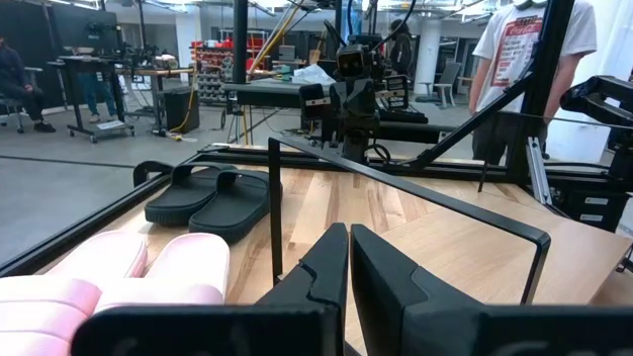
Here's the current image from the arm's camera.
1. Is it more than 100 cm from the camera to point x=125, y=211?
no
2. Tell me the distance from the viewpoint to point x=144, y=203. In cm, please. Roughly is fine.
70
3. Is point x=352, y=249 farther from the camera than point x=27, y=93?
no
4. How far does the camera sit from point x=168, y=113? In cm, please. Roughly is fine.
378
